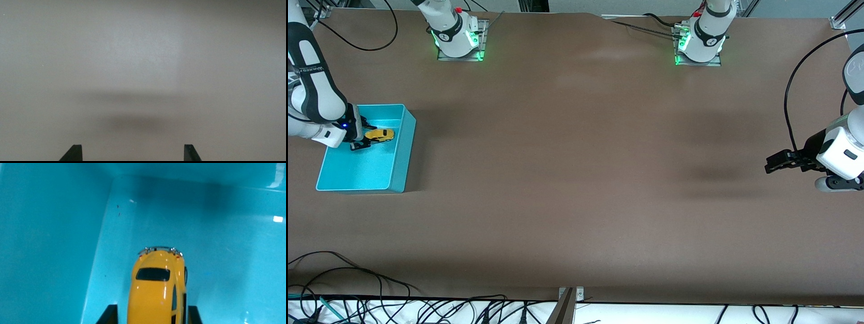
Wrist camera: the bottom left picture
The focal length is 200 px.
[request] What is the full left/right, up/down, forward/back move of the jaws toward the car at (155, 304), in mm? Digits only. Count right and down and forward as positive.
[reply] (+2, -20, -23)
